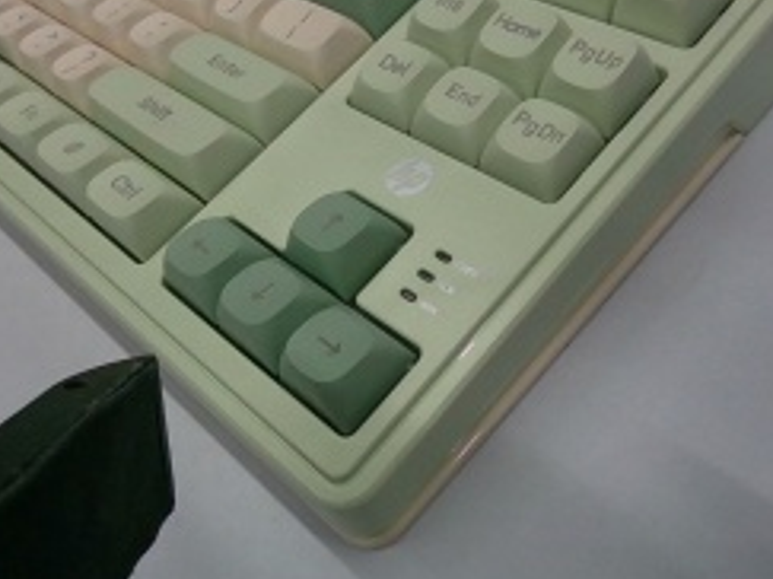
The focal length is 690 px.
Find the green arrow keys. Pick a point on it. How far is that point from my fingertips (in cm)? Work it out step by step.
Where the fingertips would meet: at (489, 370), depth ≈ 11.2 cm
Green arrow keys: at (287, 297), depth ≈ 12.3 cm
Ahead = object depth − fingertip depth = 12.3 − 11.2 = 1.1 cm
Right of the fingertips ≈ -3.5 cm
Down from the fingertips ≈ -1.2 cm
Straight-line distance = √(ahead² + right² + down²) = √(1.1² + (-3.5)² + (-1.2)²) = 3.9 cm
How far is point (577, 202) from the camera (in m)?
0.127
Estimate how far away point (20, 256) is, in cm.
18.4
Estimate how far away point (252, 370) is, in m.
0.124
